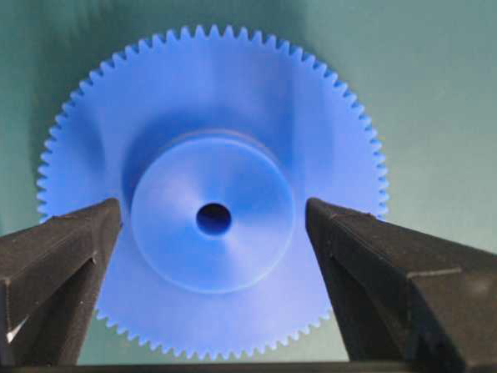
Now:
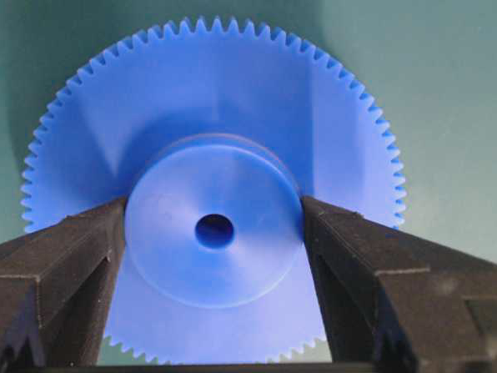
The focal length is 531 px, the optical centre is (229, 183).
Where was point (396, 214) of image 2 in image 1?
[381, 204]
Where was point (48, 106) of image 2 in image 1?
[63, 106]
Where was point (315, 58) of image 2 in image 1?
[302, 60]
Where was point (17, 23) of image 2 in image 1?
[32, 32]
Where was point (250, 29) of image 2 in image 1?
[244, 35]
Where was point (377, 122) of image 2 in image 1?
[359, 117]
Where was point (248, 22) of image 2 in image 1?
[242, 29]
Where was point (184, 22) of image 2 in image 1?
[185, 29]
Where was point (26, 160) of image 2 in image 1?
[42, 156]
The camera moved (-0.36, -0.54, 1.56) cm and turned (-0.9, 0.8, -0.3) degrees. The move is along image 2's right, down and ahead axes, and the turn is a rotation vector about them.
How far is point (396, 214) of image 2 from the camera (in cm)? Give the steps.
Match in image 1: (381, 204)
Lens distortion: small
With the camera's turn undone = (381, 204) rotated by (0.9, -0.8, 0.3) degrees = (373, 196)
Shift in x = 373 - 396 = -23 px
Pixels from centre = 373 - 229 = 144 px
Depth = (focal length · move right - pixels from centre · move ahead) / shift = (531 · (-0.36) - 144 · 1.56) / (-23) = (-191.16 - 224.64) / (-23) = -415.8 / (-23) = 18.1 cm
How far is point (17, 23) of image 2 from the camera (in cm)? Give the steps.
Match in image 1: (32, 32)
Lens distortion: small
With the camera's turn undone = (32, 32) rotated by (0.9, -0.8, 0.3) degrees = (23, 21)
Shift in x = 23 - 17 = 6 px, too small to triangulate
Estimated depth ≈ 17.1 cm
